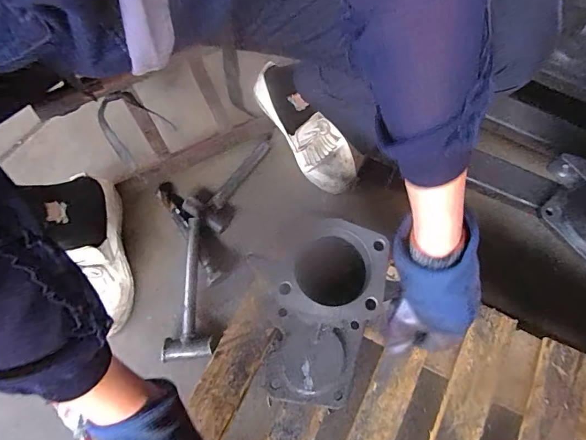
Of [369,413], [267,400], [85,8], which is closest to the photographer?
[85,8]

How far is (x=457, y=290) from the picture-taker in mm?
347

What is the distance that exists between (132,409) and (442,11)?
39.3 cm

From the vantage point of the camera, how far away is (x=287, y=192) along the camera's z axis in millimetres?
706

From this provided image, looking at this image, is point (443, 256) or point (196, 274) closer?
point (443, 256)

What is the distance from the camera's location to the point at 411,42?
28.7 cm

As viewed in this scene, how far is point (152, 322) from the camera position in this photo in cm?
64.6

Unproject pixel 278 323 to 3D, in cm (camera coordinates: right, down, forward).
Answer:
(-1.5, 12.2, 49.8)

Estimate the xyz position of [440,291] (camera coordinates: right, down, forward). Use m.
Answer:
(0.125, 0.060, 0.337)

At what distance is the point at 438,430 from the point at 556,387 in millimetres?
156

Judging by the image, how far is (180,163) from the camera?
696 mm

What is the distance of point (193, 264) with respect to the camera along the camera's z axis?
2.104ft

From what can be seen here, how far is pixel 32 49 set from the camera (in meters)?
0.199

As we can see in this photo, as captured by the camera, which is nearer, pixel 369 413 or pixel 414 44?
pixel 414 44

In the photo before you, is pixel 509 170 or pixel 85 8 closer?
pixel 85 8

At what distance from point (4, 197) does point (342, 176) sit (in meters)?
0.474

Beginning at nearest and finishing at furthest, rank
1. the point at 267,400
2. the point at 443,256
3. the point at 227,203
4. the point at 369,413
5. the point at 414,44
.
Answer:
the point at 414,44, the point at 443,256, the point at 369,413, the point at 267,400, the point at 227,203

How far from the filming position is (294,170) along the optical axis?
2.335 feet

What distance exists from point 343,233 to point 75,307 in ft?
0.763

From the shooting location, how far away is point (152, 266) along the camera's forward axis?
2.209ft

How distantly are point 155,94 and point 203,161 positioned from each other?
127 millimetres

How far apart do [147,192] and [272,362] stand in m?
0.362

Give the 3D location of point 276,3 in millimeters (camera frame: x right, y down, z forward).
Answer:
(-13, -186, 347)
